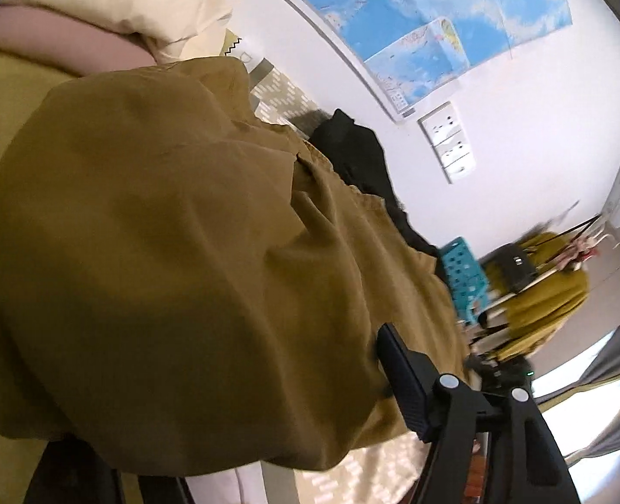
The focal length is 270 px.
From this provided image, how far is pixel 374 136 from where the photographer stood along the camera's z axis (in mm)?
479

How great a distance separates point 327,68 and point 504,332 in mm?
1210

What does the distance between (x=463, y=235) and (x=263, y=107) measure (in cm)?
86.2

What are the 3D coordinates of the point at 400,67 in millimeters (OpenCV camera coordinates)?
(161, -324, 370)

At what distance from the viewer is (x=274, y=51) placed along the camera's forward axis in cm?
32.5

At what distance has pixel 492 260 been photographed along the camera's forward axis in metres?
1.105

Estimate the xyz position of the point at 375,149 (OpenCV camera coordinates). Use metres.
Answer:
(0.126, -0.197, 0.478)

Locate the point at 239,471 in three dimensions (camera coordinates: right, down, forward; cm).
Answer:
(-3.1, 9.9, 8.8)

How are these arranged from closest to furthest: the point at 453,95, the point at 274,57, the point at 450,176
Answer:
the point at 274,57 → the point at 453,95 → the point at 450,176

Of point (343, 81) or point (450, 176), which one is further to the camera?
point (450, 176)

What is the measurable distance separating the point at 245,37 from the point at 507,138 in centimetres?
65.3

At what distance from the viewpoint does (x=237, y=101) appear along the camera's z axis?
0.633 feet

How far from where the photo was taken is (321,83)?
385mm

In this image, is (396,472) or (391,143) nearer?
(396,472)

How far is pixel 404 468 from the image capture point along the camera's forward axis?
6.88 inches

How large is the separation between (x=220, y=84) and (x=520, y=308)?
4.295 feet

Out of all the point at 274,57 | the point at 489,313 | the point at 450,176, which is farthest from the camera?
the point at 489,313

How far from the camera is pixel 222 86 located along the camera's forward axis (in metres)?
0.167

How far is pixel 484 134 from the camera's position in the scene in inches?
20.06

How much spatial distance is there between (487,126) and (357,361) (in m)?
0.660

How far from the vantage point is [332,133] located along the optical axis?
0.361 metres

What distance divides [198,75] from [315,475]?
0.258 meters

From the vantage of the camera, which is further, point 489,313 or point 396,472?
point 489,313
